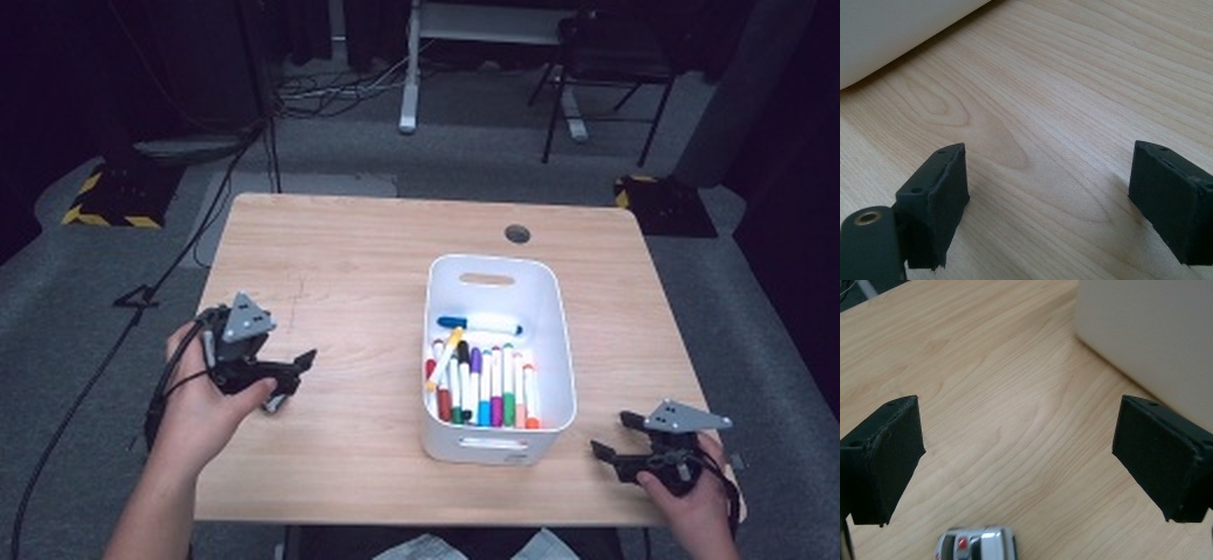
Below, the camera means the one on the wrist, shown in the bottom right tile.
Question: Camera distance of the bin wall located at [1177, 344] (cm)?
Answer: 21.1 cm

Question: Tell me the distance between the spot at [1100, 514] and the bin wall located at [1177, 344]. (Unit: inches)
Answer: 6.0 in

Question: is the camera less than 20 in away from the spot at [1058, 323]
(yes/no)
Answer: yes

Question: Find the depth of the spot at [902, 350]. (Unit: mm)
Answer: 331 mm

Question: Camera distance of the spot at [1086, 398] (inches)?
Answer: 11.2 in

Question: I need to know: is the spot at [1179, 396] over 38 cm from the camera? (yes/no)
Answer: no

